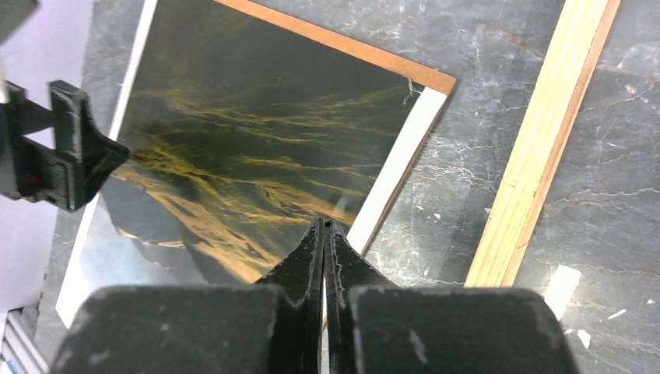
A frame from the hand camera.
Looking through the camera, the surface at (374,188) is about 20 cm away.
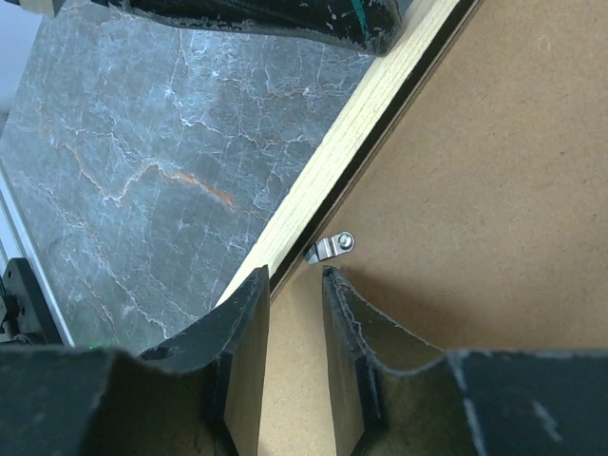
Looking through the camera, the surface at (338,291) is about 11 cm away.
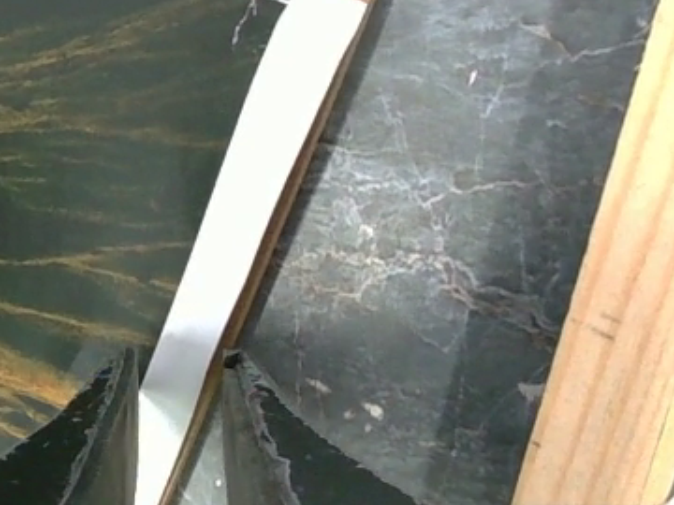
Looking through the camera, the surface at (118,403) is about 11 cm away.
